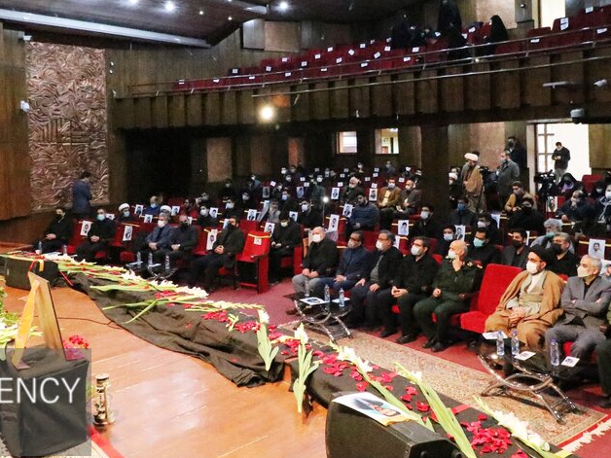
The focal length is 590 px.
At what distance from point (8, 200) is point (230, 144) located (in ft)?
21.1

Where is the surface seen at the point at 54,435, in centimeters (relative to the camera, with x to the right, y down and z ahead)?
(-116, 94, 278)

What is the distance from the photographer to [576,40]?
9250 millimetres

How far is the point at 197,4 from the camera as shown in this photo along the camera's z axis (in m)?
13.5

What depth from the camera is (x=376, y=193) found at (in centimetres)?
1235

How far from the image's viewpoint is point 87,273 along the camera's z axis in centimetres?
617

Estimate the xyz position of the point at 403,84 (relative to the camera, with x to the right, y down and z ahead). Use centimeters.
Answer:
(173, -260, 1039)

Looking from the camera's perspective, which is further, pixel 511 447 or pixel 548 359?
pixel 548 359

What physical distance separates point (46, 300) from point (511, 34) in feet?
49.8

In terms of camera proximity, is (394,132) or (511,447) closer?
(511,447)

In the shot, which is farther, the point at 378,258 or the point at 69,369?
the point at 378,258

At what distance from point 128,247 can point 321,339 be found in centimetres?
488

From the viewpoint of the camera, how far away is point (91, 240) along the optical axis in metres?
9.80

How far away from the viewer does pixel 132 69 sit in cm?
1492

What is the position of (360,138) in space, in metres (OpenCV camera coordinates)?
(1.82, -3.09, 19.74)

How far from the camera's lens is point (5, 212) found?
12.2 meters

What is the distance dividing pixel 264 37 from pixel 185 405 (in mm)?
16443

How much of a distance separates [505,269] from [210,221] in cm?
560

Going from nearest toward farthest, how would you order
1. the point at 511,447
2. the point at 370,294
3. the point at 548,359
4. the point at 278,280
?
the point at 511,447, the point at 548,359, the point at 370,294, the point at 278,280

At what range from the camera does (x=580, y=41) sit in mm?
9169

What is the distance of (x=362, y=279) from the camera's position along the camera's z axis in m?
6.98

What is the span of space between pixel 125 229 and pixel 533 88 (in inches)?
272

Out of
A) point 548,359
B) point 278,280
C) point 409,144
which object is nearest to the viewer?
point 548,359
